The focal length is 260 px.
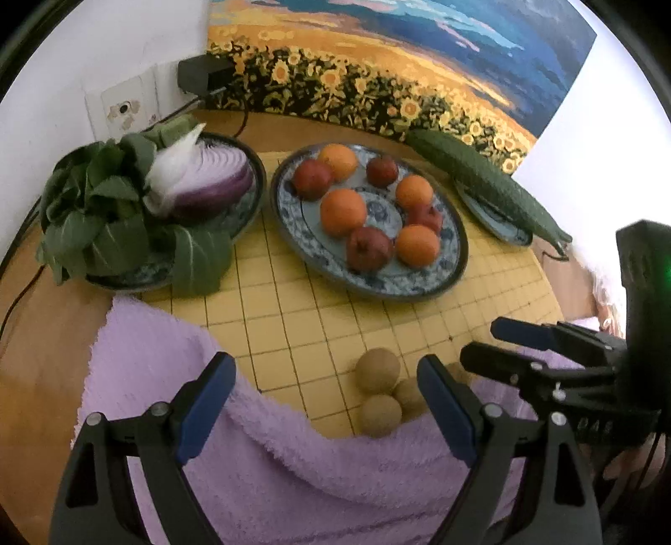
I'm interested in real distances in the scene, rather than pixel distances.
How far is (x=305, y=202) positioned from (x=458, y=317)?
0.514ft

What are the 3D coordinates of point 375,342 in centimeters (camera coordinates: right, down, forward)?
(3.4, 3.8, 16.5)

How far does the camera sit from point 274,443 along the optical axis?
0.110 m

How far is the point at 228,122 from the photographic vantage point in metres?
0.263

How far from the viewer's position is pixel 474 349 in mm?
127

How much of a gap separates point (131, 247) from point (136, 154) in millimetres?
51

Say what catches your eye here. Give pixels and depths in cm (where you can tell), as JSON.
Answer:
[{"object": "blue-patterned plate", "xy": [293, 234], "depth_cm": 17.1}, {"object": "cucumber", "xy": [486, 184], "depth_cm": 23.9}, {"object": "purple towel", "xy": [293, 473], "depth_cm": 10.6}, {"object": "socket", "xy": [124, 109]}, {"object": "cut red onion", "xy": [209, 180], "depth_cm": 13.0}]

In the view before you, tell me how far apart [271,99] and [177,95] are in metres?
0.130

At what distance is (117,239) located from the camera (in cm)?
9.9

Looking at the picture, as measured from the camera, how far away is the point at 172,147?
12.8cm

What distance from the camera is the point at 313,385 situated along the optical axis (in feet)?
0.469

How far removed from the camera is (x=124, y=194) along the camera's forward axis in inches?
3.59

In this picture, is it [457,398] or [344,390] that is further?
[344,390]

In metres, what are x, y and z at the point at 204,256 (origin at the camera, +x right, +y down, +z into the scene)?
(-0.069, -0.017, 0.136)

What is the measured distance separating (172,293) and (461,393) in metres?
0.169

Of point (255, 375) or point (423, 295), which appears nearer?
point (255, 375)

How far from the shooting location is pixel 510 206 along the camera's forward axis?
24.4 cm

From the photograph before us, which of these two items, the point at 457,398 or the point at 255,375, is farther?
the point at 255,375
